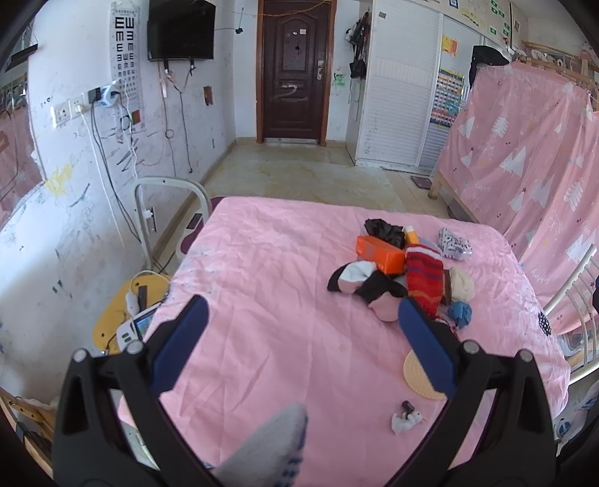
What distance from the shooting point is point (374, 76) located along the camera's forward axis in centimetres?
178.5

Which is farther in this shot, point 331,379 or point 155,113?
point 155,113

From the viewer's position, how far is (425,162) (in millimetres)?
2377

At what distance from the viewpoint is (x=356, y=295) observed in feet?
0.853

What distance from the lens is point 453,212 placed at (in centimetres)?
170.1

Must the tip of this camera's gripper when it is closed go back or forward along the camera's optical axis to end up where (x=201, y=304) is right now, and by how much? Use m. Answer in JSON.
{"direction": "back", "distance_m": 0.034}

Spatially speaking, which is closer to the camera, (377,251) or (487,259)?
(377,251)

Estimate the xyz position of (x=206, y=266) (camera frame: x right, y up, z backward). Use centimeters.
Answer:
(-12.4, -3.8, -27.9)

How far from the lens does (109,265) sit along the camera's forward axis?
790 millimetres

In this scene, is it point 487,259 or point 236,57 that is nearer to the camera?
point 487,259

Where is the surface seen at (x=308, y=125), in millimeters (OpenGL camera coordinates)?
(78, 1429, -2724)

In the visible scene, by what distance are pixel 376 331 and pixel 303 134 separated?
9.683 feet

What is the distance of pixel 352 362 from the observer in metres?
0.195

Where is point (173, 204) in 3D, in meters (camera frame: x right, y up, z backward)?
(-0.906, 0.225, -1.433)

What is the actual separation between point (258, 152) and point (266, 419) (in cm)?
273.1

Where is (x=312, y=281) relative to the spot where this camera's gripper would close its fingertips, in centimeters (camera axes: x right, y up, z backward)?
(1.2, -1.9, -14.1)

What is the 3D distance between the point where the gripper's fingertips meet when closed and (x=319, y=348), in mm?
108

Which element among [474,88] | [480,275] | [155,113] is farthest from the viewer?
[474,88]

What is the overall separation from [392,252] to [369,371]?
0.124 m

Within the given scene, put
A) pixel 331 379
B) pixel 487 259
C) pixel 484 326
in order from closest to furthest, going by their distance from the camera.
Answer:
pixel 331 379 → pixel 484 326 → pixel 487 259

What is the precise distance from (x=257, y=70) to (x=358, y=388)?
118.04 inches

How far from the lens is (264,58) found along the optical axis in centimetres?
214.1

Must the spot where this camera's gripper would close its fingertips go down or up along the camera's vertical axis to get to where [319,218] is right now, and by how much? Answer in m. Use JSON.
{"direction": "up", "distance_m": 0.064}

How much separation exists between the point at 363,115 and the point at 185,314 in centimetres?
246.7

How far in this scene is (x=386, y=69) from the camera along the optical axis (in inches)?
67.42

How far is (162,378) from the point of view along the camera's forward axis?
55mm

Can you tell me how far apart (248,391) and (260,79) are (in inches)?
116.77
